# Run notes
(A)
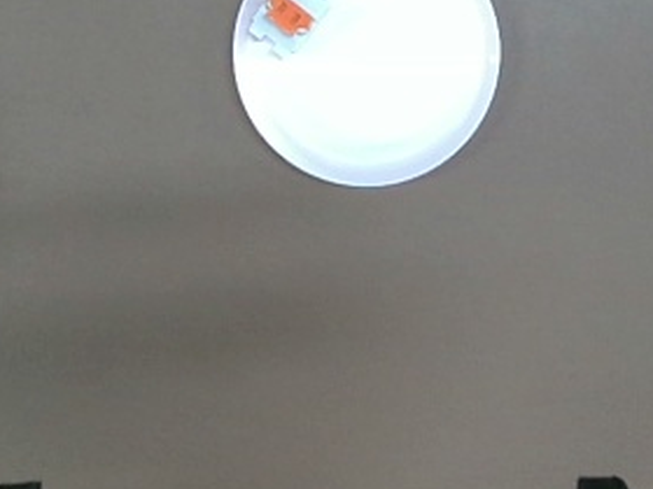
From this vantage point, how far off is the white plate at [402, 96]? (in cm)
~63.1 centimeters
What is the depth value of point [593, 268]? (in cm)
~65.4 centimeters
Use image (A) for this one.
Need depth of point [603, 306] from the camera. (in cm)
~66.0 centimeters
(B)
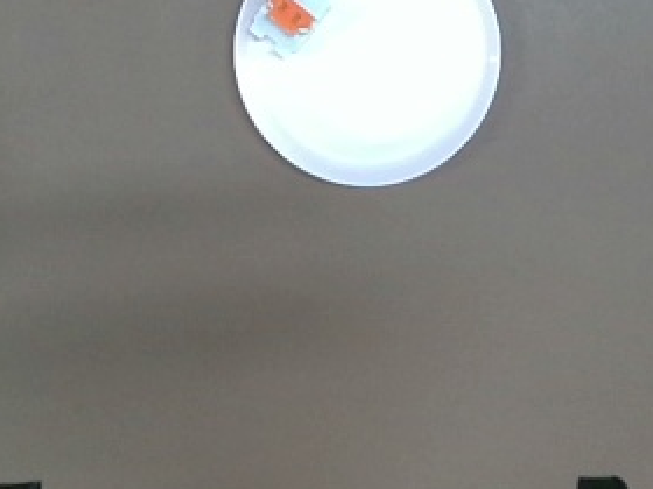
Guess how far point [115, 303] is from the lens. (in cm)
~67.8 centimeters
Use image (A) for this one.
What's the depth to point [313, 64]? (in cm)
~63.1 centimeters
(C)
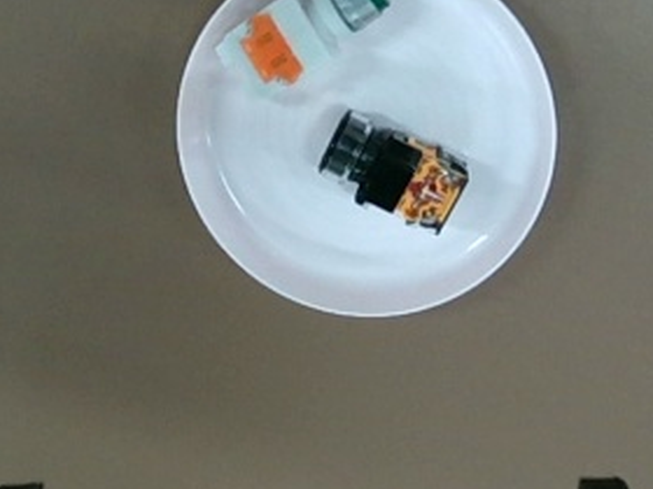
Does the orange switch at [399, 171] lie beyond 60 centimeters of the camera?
No
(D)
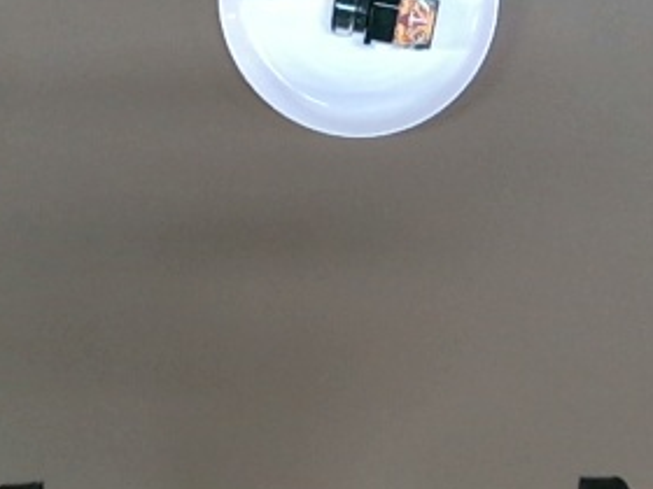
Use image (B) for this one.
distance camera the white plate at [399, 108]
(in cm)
~63.3 centimeters
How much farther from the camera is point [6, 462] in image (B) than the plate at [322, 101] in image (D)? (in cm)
9.5 centimeters
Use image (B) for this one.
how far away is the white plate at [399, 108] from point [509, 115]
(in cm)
~7.9 centimeters
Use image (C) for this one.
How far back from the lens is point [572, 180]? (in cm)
~43.9 centimeters
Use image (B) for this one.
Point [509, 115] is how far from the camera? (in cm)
~63.4 centimeters
